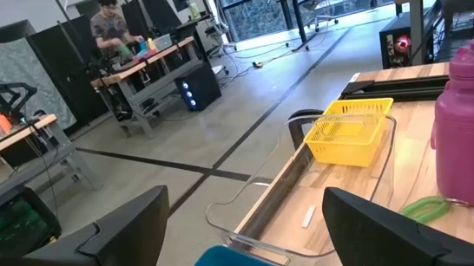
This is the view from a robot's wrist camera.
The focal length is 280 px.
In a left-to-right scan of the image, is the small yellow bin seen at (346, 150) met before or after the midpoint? after
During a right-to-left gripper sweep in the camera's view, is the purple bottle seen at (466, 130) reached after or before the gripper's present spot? before
